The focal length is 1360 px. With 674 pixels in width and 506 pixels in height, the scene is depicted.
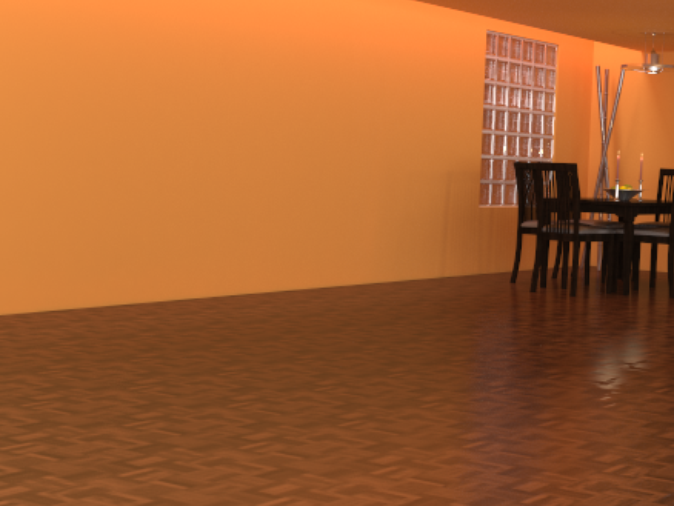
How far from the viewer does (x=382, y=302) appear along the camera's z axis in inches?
292

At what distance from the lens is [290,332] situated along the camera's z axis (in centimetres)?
597

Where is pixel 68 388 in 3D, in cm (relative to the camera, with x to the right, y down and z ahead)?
(-84, 42, 442)

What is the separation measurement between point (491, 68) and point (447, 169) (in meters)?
0.92

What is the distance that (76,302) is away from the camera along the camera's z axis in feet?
21.7

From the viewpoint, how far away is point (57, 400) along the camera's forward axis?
13.8 feet

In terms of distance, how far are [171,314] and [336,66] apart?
223cm

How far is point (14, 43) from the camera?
621 centimetres

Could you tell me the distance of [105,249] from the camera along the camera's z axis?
6.74 m

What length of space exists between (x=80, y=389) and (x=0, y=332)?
1395mm

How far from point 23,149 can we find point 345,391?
2470 millimetres

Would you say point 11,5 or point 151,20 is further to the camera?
point 151,20

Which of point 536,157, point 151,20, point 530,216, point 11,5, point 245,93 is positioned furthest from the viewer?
point 536,157

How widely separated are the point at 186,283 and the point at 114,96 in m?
1.09

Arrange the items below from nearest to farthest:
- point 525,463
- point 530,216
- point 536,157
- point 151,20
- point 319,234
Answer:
point 525,463 → point 151,20 → point 319,234 → point 530,216 → point 536,157

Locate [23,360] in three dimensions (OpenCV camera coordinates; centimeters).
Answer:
(-110, 38, 496)

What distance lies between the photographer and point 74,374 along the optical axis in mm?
4696

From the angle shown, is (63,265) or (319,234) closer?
(63,265)

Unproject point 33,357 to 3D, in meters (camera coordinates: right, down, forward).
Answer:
(-1.08, 0.37, 5.04)

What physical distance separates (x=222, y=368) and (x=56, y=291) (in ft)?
6.05

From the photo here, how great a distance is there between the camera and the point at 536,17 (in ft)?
27.9

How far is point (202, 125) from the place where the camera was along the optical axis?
7.21 meters

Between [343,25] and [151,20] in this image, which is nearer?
[151,20]
